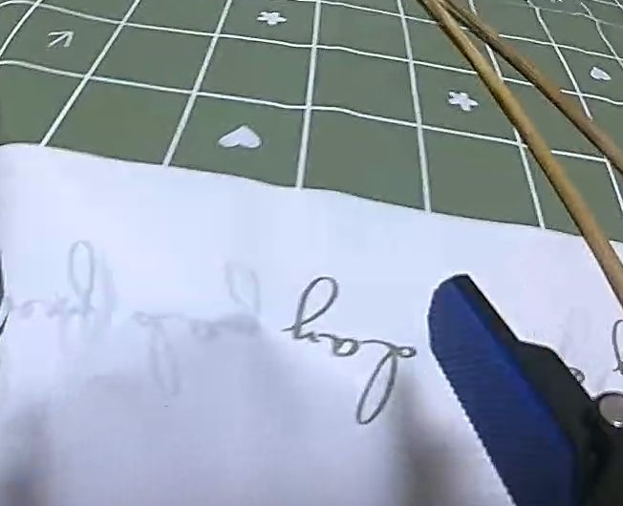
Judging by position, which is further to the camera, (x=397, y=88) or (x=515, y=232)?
(x=397, y=88)

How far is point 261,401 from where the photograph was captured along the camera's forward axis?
0.157 metres

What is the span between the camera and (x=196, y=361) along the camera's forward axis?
16.2 cm

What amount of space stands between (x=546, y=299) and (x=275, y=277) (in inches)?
3.75

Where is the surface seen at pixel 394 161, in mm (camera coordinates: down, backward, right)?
(-34, -227, 33)

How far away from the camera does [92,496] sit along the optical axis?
0.150 metres

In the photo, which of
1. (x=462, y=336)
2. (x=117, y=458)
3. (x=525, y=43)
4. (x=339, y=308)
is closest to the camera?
(x=462, y=336)

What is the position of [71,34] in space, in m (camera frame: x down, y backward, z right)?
(-0.103, -0.250, -0.114)

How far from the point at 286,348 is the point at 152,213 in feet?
0.216

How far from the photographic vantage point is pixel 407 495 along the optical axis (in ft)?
0.484

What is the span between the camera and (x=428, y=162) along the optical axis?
231 mm

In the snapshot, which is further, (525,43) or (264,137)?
(525,43)

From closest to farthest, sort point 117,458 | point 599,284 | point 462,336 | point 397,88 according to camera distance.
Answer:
point 462,336
point 117,458
point 599,284
point 397,88

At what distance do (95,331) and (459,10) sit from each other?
0.275 m

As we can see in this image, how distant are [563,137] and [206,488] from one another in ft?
0.705

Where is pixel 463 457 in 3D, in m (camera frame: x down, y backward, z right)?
(0.058, -0.155, 0.044)

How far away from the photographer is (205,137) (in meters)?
0.219

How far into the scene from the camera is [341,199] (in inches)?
8.22

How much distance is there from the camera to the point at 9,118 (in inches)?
8.18

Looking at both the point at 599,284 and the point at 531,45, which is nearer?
the point at 599,284

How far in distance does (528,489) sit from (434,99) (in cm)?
20.9

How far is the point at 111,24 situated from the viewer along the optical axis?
0.262m

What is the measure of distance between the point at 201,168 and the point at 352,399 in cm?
10.0
